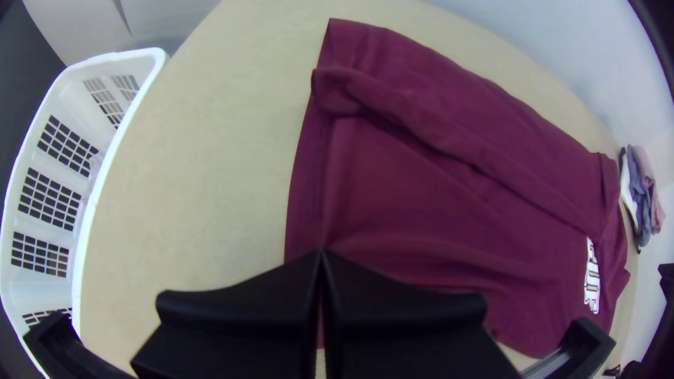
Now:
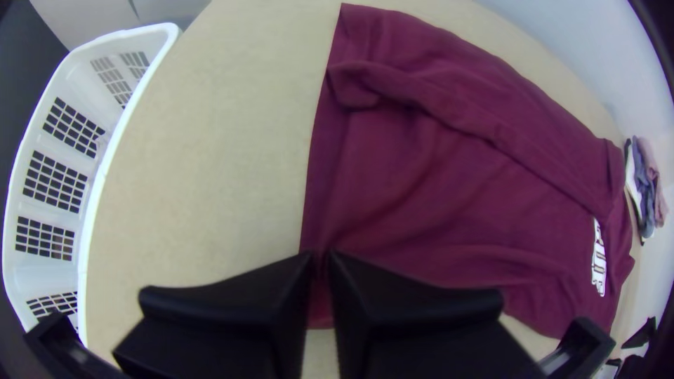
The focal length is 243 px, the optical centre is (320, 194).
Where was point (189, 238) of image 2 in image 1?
[177, 255]
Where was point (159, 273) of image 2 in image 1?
[151, 287]
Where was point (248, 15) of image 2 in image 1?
[231, 39]
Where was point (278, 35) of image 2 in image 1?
[258, 59]
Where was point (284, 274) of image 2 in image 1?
on the gripper
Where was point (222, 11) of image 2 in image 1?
[207, 35]
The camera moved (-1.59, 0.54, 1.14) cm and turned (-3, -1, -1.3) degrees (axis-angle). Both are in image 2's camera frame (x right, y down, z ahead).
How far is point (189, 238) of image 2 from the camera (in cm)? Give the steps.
Match in image 1: (177, 255)
Lens distortion: too large to triangulate
Depth ≈ 16.2 cm
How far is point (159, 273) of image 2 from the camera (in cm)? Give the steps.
Match in image 1: (151, 287)
Lens distortion: too large to triangulate
Depth ≈ 15.5 cm
